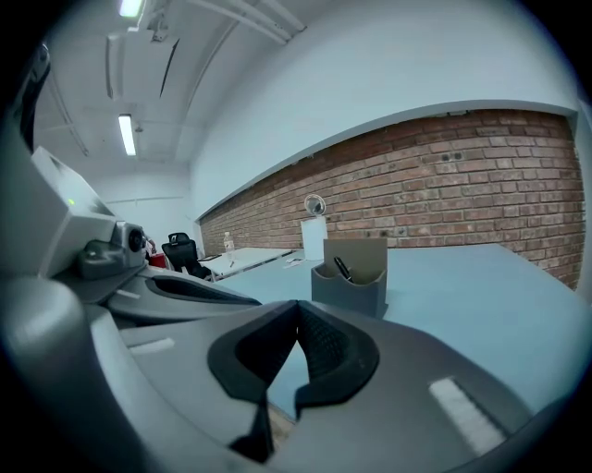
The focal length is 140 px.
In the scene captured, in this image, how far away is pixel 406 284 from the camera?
1.030ft

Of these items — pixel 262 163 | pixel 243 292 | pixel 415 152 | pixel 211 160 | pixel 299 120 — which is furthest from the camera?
pixel 211 160

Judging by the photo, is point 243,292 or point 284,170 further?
point 284,170

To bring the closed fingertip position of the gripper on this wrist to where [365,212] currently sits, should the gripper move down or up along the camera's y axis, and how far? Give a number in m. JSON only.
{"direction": "up", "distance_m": 0.171}

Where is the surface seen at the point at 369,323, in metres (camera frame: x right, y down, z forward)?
(0.038, 0.047, 0.062)

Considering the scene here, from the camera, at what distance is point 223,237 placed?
6.711 feet

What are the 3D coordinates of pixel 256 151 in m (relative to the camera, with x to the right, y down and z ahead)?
(-0.342, -0.690, 1.048)

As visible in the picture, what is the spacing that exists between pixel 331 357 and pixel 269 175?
1.207m

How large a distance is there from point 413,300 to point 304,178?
2.980 ft

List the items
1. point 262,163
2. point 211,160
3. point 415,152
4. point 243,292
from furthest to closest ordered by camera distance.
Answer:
point 211,160 > point 262,163 > point 415,152 > point 243,292

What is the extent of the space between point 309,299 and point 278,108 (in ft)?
4.025

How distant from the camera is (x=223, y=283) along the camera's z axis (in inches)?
21.39

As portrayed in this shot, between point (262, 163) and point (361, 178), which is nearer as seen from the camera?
point (361, 178)

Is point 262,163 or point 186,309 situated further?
point 262,163

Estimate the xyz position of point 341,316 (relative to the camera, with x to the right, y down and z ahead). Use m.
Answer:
(0.026, 0.048, 0.073)

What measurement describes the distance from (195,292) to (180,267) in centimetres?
206.9

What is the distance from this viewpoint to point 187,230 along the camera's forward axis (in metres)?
2.870

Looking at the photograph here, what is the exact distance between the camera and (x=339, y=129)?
0.612m

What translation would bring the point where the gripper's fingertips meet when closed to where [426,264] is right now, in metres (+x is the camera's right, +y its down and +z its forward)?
(0.459, 0.054, 0.273)

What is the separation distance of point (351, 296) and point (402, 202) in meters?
0.616

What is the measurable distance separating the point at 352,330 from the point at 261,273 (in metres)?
0.601

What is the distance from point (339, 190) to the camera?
0.799 metres

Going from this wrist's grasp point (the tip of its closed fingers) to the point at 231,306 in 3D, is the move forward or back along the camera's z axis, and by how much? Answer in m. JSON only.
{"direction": "back", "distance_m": 0.021}

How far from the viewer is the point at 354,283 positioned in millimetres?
276

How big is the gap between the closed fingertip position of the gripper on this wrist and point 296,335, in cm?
3.0

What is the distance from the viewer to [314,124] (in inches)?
27.10

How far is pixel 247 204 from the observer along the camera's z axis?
57.17 inches
